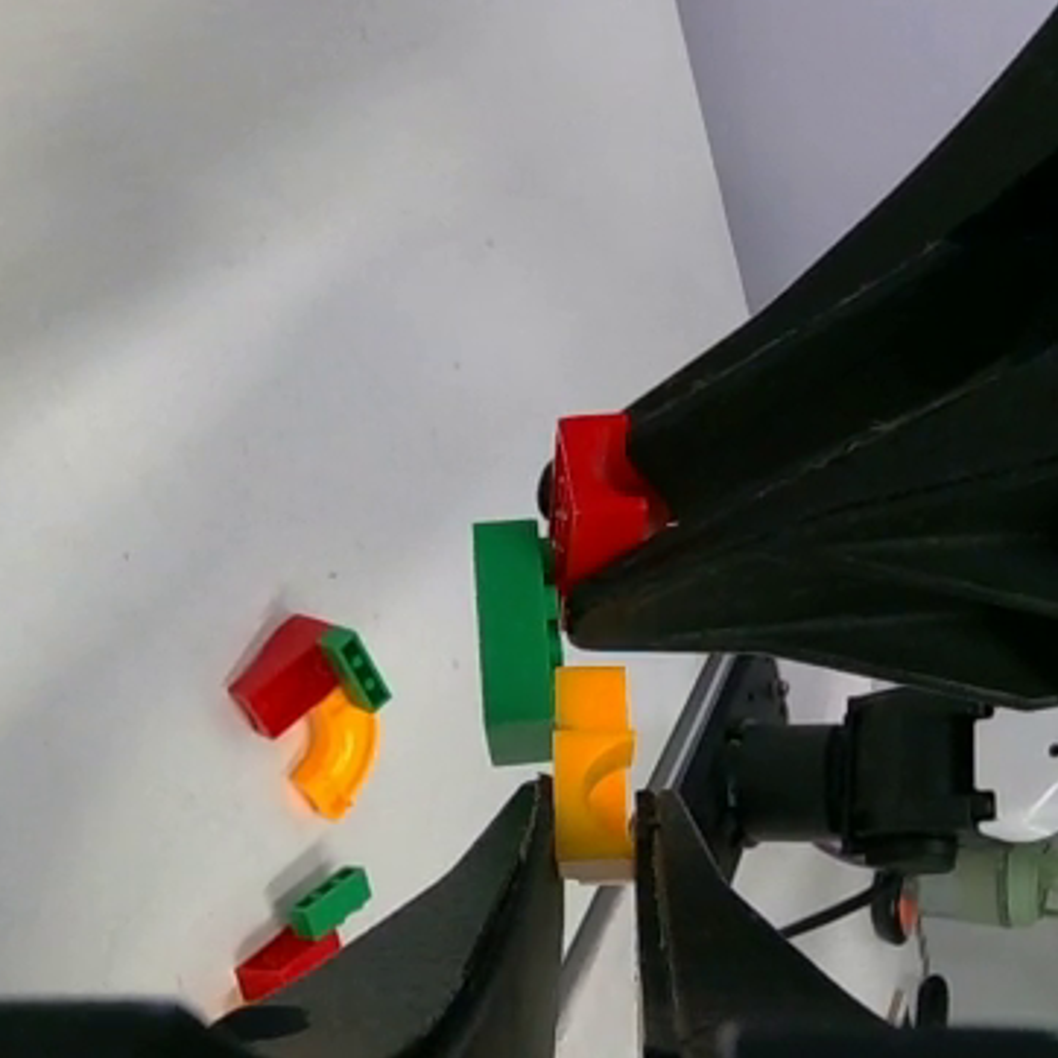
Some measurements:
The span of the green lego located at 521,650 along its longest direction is 3.4 centimetres.
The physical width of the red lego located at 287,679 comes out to 2.5 centimetres.
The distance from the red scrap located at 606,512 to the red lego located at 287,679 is 17.6 centimetres.
